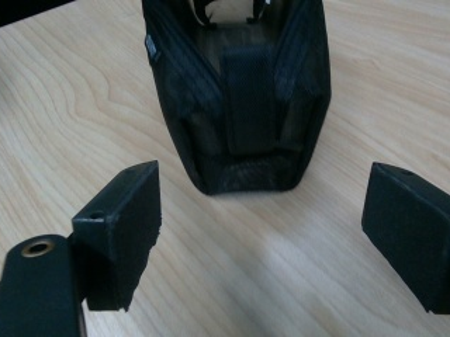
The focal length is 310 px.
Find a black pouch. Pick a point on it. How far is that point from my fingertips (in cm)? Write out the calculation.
Where the fingertips would meet: pixel (255, 186), depth ≈ 11.2 cm
Black pouch: pixel (243, 80), depth ≈ 10.7 cm
Ahead = object depth - fingertip depth = 10.7 - 11.2 = -0.5 cm
Right of the fingertips ≈ -0.4 cm
Down from the fingertips ≈ -3.7 cm
Distance = √(ahead² + right² + down²) = √((-0.5)² + (-0.4)² + (-3.7)²) = 3.8 cm
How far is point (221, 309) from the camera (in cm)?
13.0
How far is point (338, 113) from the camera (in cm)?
20.2
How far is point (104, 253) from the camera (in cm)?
6.6
